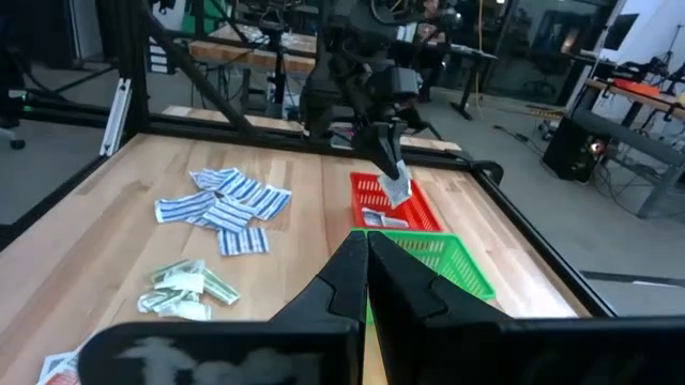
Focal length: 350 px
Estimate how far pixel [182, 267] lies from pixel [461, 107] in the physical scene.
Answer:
Pixel [461, 107] and pixel [182, 267] sit about 4.89 m from each other.
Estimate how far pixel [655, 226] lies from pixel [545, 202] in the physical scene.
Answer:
Pixel [545, 202] and pixel [655, 226] sit about 0.86 m from each other.
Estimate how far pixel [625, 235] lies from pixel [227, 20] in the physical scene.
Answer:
Pixel [227, 20] and pixel [625, 235] sit about 3.04 m from each other.
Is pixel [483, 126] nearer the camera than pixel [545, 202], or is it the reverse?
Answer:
Pixel [483, 126] and pixel [545, 202] differ in depth, and the closer of them is pixel [545, 202].
